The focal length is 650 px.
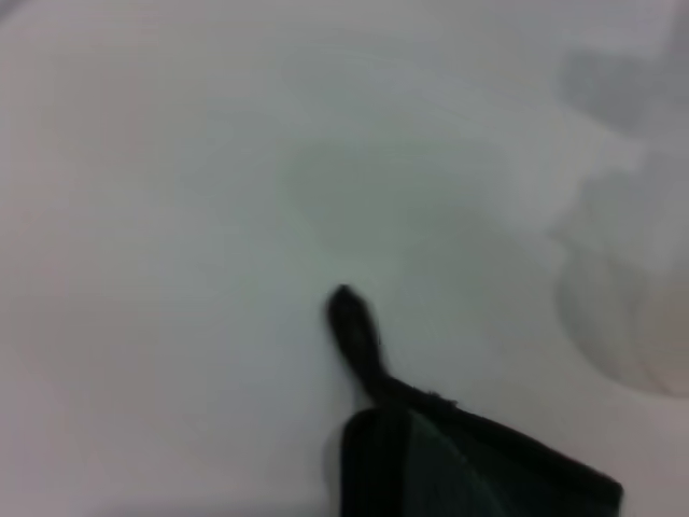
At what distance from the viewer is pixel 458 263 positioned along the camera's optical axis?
10.73 inches

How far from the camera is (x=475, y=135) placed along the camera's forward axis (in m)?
0.31

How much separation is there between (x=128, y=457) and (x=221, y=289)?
2.78 inches

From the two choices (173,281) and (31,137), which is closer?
(173,281)

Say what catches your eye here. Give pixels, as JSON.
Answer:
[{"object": "rag", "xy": [452, 464]}]

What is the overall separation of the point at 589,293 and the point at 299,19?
8.06 inches

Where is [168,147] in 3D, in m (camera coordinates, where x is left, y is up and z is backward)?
(0.077, 0.052, -0.299)

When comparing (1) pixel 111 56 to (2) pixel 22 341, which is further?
(1) pixel 111 56

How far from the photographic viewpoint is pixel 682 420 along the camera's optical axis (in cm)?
24.0

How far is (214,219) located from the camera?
279mm

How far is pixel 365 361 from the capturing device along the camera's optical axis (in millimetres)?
244

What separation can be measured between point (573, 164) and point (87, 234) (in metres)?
0.22

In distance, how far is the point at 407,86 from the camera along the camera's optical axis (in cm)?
32.8

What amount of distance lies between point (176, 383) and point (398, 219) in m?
0.12

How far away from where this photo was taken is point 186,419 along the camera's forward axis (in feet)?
0.76

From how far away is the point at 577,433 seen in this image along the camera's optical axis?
236mm

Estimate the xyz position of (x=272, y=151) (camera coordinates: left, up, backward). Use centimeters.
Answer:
(2.9, 5.0, -30.1)

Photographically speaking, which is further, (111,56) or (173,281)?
(111,56)
